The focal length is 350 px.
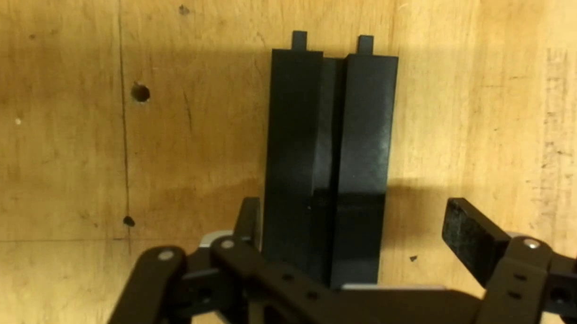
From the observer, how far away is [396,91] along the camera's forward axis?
0.19 m

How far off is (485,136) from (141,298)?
19.2 cm

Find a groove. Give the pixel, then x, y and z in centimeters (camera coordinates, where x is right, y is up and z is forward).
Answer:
(331, 108), at (2.2, 2.8, 18.1)

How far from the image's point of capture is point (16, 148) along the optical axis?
18.3 centimetres

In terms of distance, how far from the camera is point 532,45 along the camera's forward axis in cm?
19.3

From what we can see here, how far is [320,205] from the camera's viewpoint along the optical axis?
0.615ft

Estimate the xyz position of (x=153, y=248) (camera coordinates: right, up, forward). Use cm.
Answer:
(-4.2, -2.7, 10.8)

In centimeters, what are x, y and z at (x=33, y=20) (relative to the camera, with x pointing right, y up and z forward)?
(-13.0, 7.2, 17.6)

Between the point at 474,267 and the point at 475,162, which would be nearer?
the point at 474,267

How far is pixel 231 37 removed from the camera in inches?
7.20

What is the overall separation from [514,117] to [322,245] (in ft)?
0.43

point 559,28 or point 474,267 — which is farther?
point 559,28

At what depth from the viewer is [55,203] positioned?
0.19m

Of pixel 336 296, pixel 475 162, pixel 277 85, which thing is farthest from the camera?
pixel 475 162

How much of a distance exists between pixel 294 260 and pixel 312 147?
6.2cm

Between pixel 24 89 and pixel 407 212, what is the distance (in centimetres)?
21.8

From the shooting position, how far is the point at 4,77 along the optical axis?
17.9 centimetres

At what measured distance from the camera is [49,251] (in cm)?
19.0
